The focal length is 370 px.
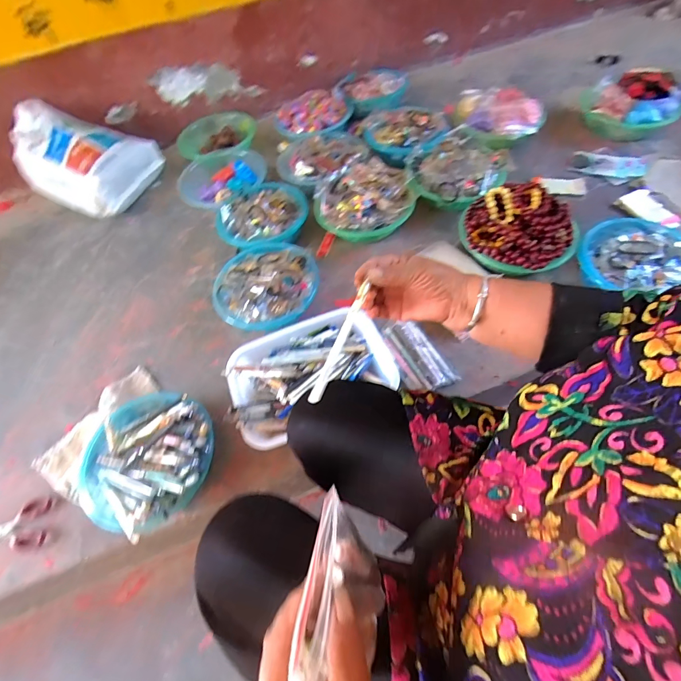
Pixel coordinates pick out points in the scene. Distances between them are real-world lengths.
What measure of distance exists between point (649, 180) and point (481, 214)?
1.670 ft

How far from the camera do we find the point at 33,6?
0.952 m

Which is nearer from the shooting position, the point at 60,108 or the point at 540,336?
the point at 540,336

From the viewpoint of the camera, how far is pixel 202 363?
790mm

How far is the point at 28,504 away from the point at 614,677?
0.863 meters

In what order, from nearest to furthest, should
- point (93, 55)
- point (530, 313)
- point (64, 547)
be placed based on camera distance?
point (530, 313) < point (64, 547) < point (93, 55)

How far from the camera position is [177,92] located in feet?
4.030

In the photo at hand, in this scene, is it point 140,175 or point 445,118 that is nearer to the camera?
point 445,118

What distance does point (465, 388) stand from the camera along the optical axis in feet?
2.341

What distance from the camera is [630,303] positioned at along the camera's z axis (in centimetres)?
36.5

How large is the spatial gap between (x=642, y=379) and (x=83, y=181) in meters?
1.359

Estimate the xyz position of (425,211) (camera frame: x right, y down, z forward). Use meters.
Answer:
(0.219, -0.333, 0.956)

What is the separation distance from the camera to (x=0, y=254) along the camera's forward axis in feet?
3.629

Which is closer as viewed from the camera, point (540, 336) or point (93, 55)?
point (540, 336)

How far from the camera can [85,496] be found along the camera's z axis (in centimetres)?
61.8

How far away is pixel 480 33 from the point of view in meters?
1.365

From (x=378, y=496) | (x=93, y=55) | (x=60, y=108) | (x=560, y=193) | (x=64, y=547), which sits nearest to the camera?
(x=378, y=496)

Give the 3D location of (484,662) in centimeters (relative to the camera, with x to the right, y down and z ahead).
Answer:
(7.9, 17.6, 20.2)

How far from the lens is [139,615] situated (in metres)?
0.726

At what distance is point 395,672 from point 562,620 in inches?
7.43

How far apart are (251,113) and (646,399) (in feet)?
4.936

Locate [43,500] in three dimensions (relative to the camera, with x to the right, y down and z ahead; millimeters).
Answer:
(-538, 291, 671)

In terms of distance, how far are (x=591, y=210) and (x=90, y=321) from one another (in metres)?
1.270
